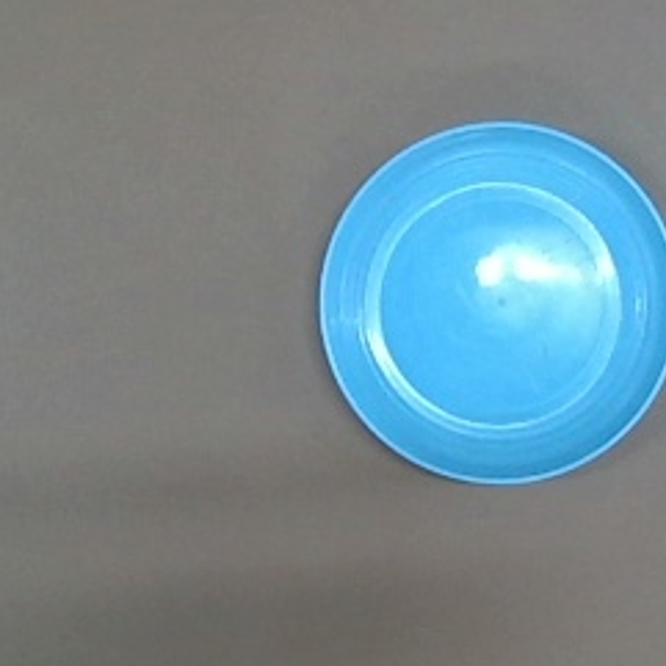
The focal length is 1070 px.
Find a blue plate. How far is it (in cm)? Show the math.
Location: (498, 299)
Edges: (501, 122), (501, 482)
Apparent size = 482 - 122 = 360 px
Actual size ~ 19.7 cm
Distance = focal length * actual size / apparent size = 1070 * 19.7 / 360 = 58.6 cm
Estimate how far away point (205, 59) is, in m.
0.609
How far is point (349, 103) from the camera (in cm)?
60.6
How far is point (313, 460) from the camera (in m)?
0.618
